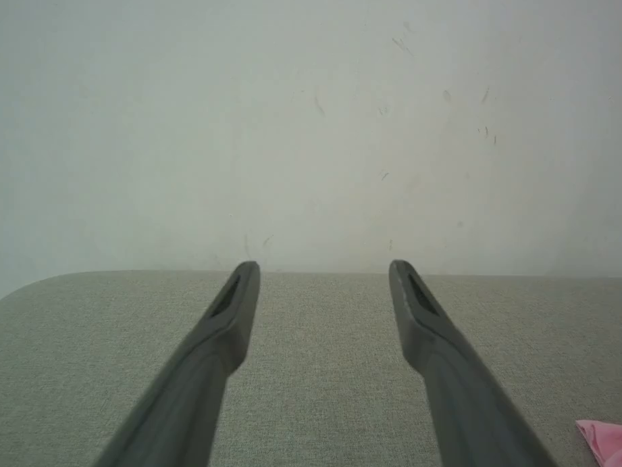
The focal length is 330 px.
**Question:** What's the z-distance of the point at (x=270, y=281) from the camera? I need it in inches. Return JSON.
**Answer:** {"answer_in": 17.9}

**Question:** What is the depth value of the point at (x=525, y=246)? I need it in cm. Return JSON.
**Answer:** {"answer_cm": 61.5}

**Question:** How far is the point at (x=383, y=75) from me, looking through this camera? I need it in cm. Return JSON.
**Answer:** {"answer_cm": 50.9}

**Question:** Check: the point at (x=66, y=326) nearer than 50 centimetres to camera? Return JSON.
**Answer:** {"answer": true}

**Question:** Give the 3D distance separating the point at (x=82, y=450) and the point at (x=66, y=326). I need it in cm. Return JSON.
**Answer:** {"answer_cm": 17.8}

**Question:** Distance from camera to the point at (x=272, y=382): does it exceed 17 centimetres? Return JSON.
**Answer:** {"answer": true}

